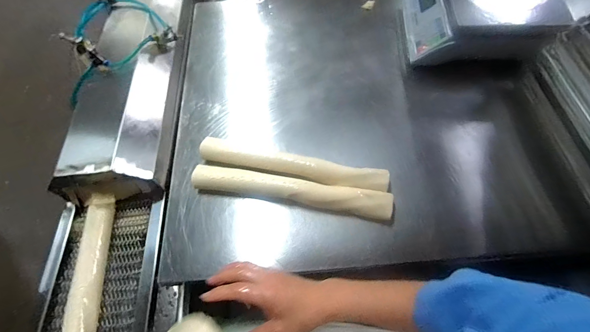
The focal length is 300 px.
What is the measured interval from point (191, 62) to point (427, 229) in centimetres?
69.4

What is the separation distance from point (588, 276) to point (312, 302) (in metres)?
0.610

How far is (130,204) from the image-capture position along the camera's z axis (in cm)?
60.4

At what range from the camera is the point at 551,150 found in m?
0.625

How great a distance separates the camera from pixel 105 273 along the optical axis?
1.769ft

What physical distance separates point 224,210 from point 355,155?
0.295 meters

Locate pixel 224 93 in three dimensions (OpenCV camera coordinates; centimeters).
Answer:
(-17.3, -17.8, 72.9)

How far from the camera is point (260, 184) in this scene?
1.856 ft

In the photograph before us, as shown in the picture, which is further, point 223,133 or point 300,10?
point 300,10

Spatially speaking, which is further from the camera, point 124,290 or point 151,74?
point 151,74

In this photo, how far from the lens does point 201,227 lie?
56.9 cm

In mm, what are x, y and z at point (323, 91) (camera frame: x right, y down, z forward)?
(69, -181, 717)

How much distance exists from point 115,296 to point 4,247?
177.7 centimetres

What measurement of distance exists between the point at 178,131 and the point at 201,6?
17.77 inches

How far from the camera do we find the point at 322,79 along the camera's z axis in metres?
0.732

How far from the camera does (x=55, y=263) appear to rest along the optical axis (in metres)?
0.558

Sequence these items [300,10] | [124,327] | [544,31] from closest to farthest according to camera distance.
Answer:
[124,327] < [544,31] < [300,10]

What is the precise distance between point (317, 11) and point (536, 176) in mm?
679

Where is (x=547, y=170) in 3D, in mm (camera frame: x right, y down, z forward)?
(539, 9, 632)

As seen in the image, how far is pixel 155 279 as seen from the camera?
1.764 ft

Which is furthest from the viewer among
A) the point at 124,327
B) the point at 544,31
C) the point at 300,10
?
the point at 300,10

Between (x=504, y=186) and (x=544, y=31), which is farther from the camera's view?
(x=504, y=186)

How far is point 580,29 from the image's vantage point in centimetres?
53.6
